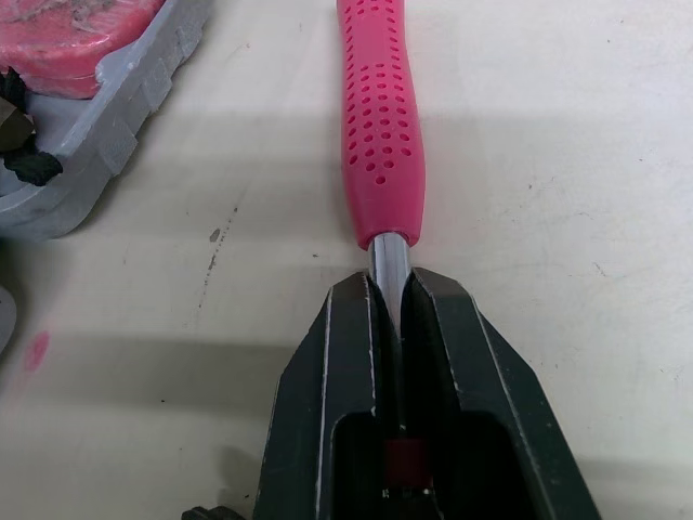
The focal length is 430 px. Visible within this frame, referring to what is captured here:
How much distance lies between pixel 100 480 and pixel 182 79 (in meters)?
0.12

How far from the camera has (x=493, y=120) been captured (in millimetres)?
130

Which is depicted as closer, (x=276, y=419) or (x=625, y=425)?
(x=276, y=419)

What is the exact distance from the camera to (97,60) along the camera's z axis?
0.425 feet

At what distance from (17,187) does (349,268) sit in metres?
0.09

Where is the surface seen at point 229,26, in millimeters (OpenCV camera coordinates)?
(-45, -87, 156)

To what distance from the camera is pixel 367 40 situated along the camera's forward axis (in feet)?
0.43

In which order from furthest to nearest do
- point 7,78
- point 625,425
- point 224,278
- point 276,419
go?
point 7,78 > point 224,278 > point 625,425 > point 276,419

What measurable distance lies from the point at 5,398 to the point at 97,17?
0.12 meters

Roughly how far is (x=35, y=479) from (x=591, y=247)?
140 mm

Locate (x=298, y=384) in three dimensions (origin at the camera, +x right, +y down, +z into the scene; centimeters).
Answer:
(-0.8, 1.9, 6.5)

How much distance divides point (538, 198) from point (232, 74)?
0.352 feet

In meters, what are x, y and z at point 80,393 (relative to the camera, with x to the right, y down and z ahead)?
(-0.062, 0.031, 0.097)

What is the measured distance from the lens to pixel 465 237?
11.0 centimetres

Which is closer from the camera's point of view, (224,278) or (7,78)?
(224,278)

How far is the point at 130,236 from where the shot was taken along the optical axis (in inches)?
4.53

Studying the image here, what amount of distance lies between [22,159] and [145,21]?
6.5 centimetres

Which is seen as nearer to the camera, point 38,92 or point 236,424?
point 236,424

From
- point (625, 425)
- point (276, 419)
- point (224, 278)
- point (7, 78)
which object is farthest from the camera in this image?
point (7, 78)

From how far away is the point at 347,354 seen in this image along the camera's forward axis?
67mm

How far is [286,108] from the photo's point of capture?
0.444ft

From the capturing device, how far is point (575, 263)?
0.349 feet

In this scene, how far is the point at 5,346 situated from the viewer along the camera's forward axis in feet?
0.34
